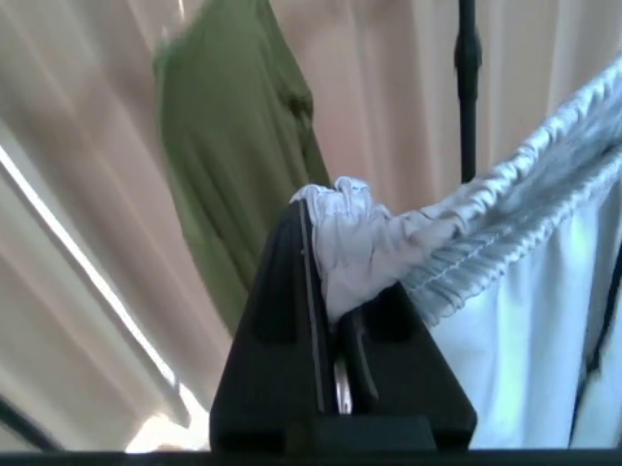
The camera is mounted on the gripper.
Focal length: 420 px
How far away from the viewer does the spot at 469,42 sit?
56.7 cm.
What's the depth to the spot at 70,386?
88.1 cm.
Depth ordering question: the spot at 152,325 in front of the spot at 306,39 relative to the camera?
No.
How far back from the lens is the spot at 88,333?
85.7 cm.
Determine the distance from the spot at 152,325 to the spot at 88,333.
12.9 cm.
